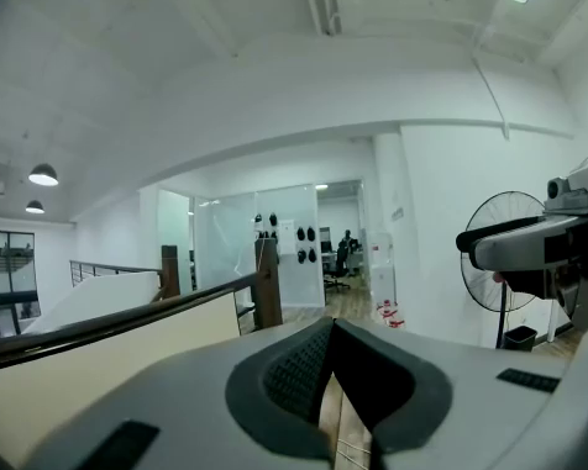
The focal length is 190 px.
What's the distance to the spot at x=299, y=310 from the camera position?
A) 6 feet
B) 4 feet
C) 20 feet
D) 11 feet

D)

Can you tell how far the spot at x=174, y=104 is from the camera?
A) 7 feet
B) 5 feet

A)

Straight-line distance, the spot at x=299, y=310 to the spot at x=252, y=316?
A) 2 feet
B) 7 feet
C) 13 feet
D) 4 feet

B)

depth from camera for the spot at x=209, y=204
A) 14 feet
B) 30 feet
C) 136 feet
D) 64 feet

A)

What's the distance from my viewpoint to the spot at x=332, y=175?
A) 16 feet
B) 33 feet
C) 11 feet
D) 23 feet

C)

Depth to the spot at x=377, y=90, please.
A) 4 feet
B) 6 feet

A)

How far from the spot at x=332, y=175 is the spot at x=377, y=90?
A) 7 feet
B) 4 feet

A)

